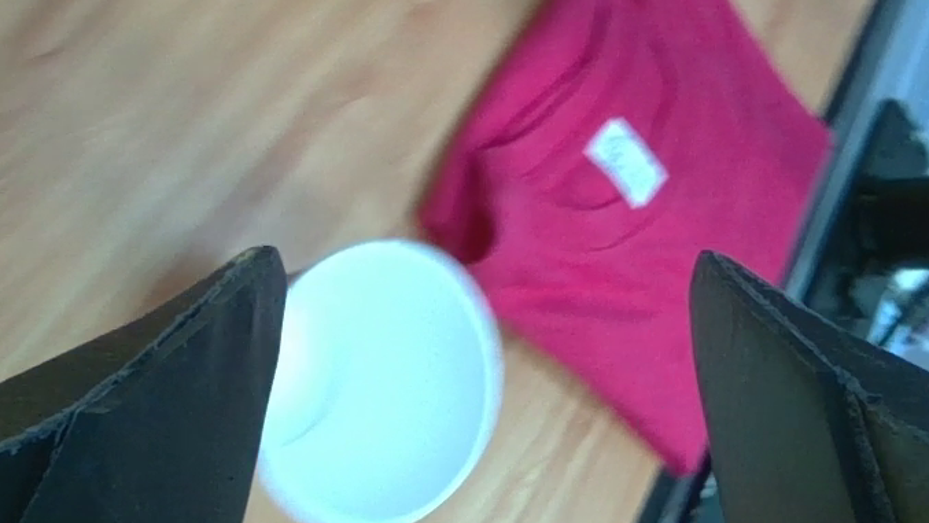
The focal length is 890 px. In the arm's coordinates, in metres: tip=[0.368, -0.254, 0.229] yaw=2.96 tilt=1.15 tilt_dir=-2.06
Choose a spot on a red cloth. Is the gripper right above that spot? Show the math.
Red cloth: pixel (638, 52)
Spot straight below the gripper: (154, 299)
Gap right in the image: about 0.233 m
Gap up in the image: about 0.134 m
Image right, in the arm's axes = (cos(yaw), sin(yaw)) = (cos(2.96), sin(2.96)) = (-0.984, 0.181)
Image up, in the arm's axes = (-sin(yaw), cos(yaw)) = (-0.181, -0.984)
Move = gap right * image right + gap up * image up = 0.233 * (-0.984, 0.181) + 0.134 * (-0.181, -0.984) = (-0.254, -0.090) m
Goal = tip + move = (0.368, -0.254) + (-0.254, -0.090) = (0.114, -0.344) m
Length of the move = sqrt((-0.254)^2 + (-0.090)^2) = 0.269 m
Lined up (within 0.02 m)? 0.269 >= 0.02, so no
